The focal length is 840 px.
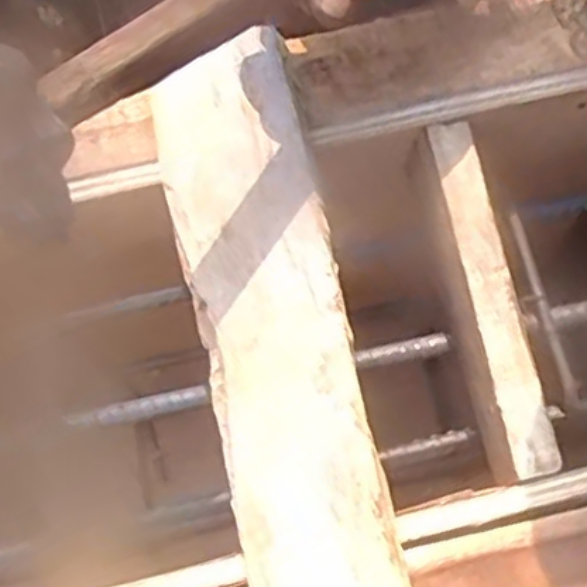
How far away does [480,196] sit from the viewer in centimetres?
44.5

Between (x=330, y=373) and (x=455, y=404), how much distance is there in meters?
0.388

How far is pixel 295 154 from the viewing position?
0.444 m

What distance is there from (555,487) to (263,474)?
0.143 meters

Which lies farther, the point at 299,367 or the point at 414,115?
the point at 414,115

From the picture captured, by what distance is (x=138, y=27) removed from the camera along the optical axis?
331mm

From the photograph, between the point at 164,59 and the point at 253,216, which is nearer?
the point at 164,59

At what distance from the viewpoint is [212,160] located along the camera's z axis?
445 mm

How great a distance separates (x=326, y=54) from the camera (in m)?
0.480

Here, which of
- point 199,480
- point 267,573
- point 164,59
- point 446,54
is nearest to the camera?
point 164,59

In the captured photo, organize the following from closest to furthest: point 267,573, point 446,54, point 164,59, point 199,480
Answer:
point 164,59
point 267,573
point 446,54
point 199,480

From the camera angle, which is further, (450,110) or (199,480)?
(199,480)

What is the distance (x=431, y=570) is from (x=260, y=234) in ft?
0.612

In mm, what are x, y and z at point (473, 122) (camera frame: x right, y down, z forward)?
(100, -96, 467)

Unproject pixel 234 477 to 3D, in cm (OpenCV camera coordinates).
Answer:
(-2.8, 8.8, 40.0)

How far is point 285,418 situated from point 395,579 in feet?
0.299

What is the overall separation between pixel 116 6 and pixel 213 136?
6.066 feet

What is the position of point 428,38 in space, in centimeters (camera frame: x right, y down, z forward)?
(7.7, -14.5, 48.1)

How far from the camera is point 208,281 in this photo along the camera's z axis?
0.426m

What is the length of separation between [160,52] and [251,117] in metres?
0.115

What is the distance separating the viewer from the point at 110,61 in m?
0.324

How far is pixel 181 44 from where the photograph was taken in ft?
1.136

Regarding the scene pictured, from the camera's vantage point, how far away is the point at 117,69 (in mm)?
326
